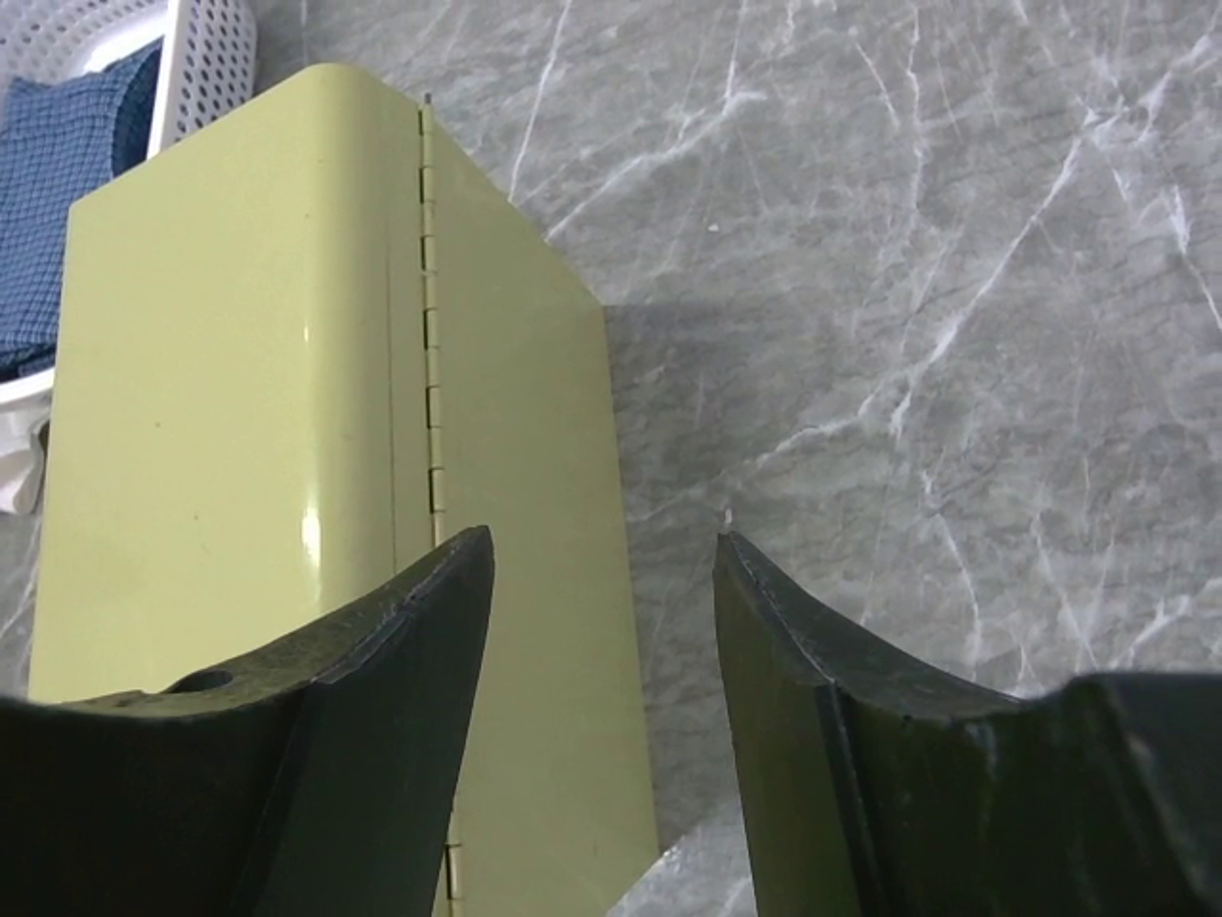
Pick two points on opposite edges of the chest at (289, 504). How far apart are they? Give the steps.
Physical size ~ 22.6 cm
Edge pixels: (44, 525), (619, 476)
Size in the image = sqrt((619 - 44)**2 + (525 - 476)**2) = 577 px
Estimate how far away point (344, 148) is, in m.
0.22
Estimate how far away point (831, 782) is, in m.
0.06
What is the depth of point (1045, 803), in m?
0.04
